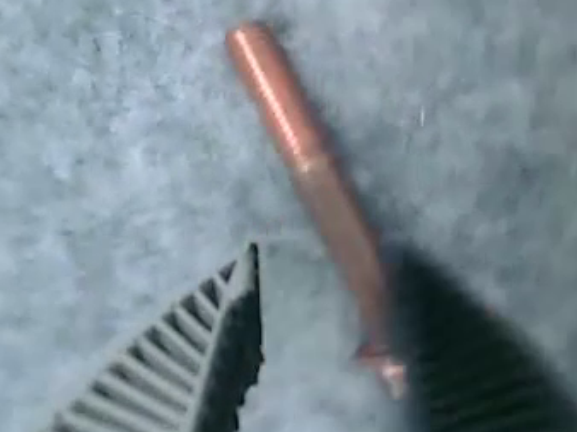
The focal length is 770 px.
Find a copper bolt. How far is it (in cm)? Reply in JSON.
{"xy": [255, 52], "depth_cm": 13.2}
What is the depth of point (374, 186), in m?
0.139
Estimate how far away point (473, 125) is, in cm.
13.9
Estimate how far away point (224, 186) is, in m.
0.139
